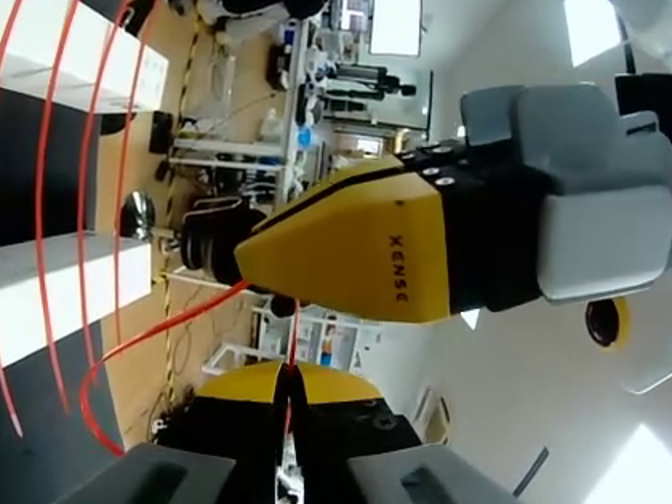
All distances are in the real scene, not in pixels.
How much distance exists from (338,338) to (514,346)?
2.698m

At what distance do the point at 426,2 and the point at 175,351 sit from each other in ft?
14.133

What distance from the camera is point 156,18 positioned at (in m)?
1.269

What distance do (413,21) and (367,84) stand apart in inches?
69.65

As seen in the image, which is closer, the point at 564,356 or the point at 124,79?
the point at 124,79

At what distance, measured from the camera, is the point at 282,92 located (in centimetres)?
385.6

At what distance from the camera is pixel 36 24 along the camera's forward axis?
11.6cm

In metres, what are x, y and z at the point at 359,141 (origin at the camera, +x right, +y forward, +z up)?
(0.427, 5.583, 1.879)

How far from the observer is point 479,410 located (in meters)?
2.735

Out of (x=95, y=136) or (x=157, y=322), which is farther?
(x=157, y=322)

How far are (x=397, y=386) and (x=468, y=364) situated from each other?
178.2cm

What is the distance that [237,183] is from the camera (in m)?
2.854

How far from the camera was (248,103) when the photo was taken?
2.969 metres

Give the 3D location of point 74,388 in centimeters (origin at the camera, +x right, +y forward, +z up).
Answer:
(-35.1, 33.8, -20.5)

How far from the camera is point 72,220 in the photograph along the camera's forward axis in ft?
1.047

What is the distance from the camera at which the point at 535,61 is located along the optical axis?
2.291m

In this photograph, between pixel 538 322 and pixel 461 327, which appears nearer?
pixel 538 322
